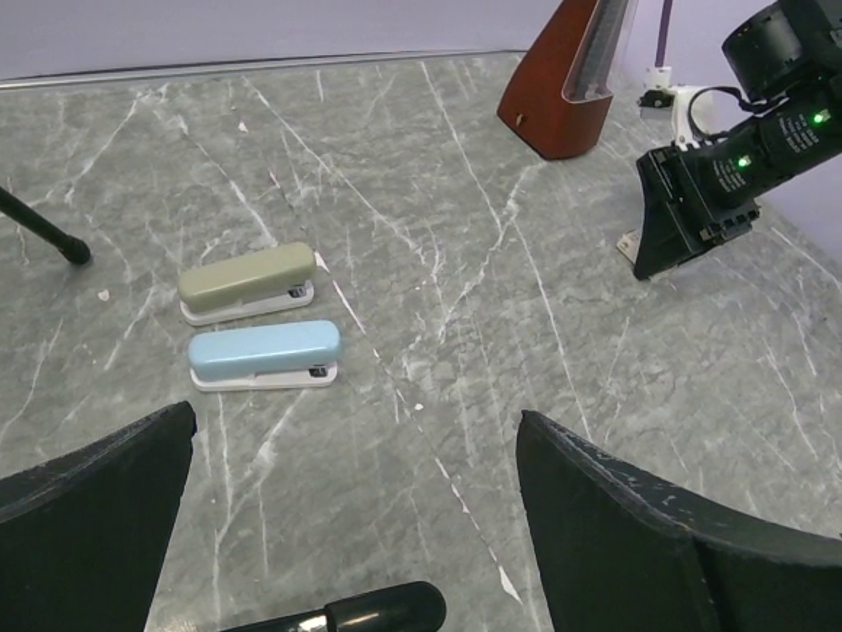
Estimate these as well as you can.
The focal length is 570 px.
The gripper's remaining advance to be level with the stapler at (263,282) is 9.0 inches.
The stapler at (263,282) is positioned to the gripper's left.
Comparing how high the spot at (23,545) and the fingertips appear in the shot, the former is lower.
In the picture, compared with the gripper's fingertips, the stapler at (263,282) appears higher.
